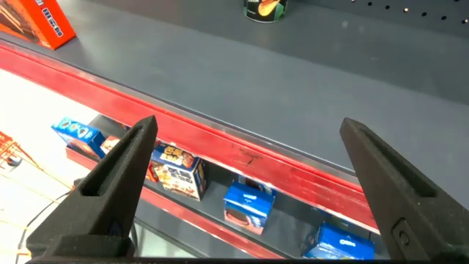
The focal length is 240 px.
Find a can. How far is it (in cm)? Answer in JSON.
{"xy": [264, 11], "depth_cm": 35.0}
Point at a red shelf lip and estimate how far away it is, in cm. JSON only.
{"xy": [311, 185], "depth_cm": 23.0}
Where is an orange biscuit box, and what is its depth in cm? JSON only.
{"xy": [33, 19], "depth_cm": 28.9}
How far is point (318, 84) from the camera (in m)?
0.29
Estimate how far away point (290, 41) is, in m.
0.34
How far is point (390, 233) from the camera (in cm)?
8.6
